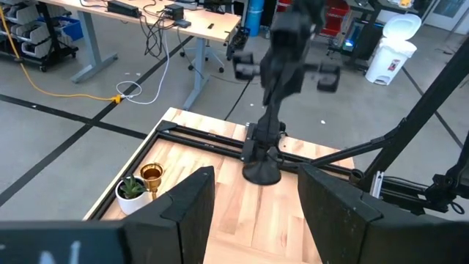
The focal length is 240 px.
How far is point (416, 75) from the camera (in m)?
3.937
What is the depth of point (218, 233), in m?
0.620
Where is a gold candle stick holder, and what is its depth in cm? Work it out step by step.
Location: (152, 171)
Edge pixels: (143, 178), (161, 182)
Size in the image = √((161 − 143)² + (182 − 178)²) = 18 px
Actual size ≈ 2.6 cm
Distance = focal length × actual size / size in the image = 240 × 2.6 / 18 = 34.7 cm
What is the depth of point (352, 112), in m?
2.862
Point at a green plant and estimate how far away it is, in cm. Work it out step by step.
Location: (133, 188)
Edge pixels: (125, 178), (137, 196)
Size in the image = √((137 − 125)² + (196 − 178)²) = 22 px
Actual size ≈ 5.4 cm
Distance = focal length × actual size / size in the image = 240 × 5.4 / 22 = 58.9 cm
